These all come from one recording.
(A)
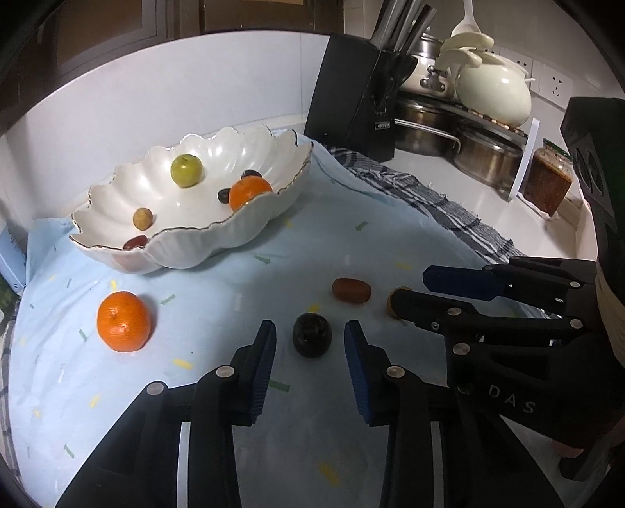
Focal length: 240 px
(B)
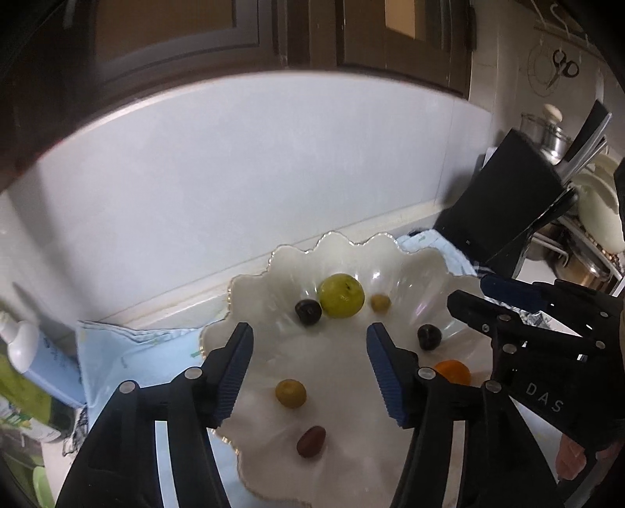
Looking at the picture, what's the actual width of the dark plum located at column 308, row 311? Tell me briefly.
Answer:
Somewhere near 2.6 cm.
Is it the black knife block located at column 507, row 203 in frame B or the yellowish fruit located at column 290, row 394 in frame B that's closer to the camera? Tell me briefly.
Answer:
It looks like the yellowish fruit is nearer.
